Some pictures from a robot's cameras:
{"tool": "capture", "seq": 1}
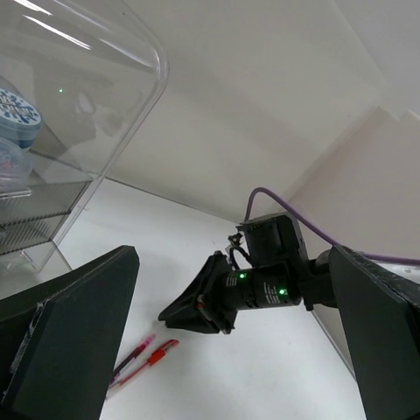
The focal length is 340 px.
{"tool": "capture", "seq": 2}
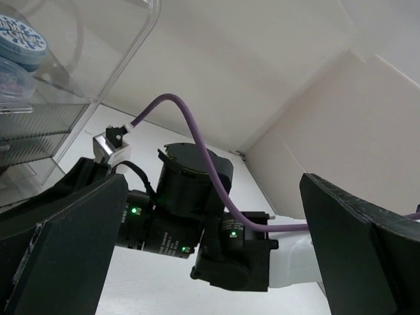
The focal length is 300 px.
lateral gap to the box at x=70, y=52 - Left by 22.5 centimetres
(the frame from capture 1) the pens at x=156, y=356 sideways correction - Left by 11.2 centimetres
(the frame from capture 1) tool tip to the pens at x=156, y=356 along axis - 5.7 centimetres
